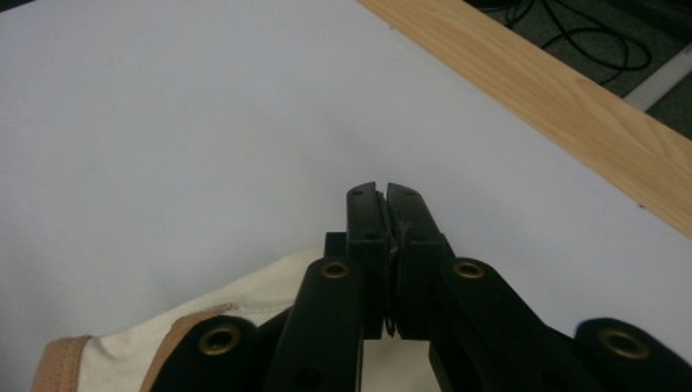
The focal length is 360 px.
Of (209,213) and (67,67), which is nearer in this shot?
(209,213)

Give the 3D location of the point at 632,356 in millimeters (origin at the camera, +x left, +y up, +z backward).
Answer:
(-44, -25, -54)

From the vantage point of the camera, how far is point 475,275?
0.232 feet

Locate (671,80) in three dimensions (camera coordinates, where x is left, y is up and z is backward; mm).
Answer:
(-1019, 358, -1103)

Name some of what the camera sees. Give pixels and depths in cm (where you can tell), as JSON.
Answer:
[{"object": "wooden strip", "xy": [570, 115], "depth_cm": 25.6}, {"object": "garment", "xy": [245, 314]}]

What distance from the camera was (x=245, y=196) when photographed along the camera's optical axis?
0.192 meters

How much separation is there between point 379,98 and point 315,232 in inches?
4.00

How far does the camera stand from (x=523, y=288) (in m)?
0.170

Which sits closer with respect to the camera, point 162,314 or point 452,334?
point 452,334

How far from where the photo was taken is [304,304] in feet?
0.208

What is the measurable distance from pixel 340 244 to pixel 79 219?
0.165 m

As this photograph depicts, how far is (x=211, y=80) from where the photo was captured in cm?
23.5

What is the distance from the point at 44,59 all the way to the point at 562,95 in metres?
0.370

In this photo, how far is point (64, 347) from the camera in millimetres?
150

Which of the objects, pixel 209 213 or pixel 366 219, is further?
pixel 209 213

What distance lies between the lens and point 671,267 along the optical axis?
178mm

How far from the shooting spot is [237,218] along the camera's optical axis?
0.186 m

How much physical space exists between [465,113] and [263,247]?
0.491 ft
